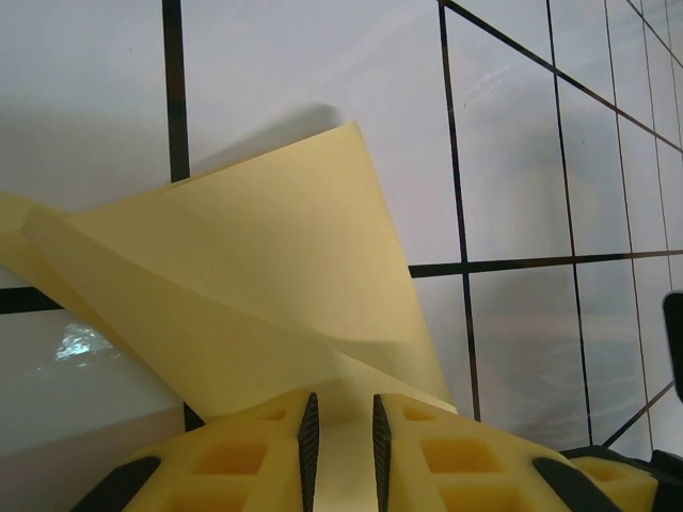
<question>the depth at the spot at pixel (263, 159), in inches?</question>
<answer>3.8 inches</answer>
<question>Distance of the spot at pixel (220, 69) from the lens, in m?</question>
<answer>0.094 metres</answer>
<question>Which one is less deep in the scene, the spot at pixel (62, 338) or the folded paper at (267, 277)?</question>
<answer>the spot at pixel (62, 338)</answer>
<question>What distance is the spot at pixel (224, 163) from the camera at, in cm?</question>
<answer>9.3 centimetres</answer>
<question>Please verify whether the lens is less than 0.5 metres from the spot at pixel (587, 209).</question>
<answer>yep</answer>
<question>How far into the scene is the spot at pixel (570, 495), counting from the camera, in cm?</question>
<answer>5.3 centimetres</answer>
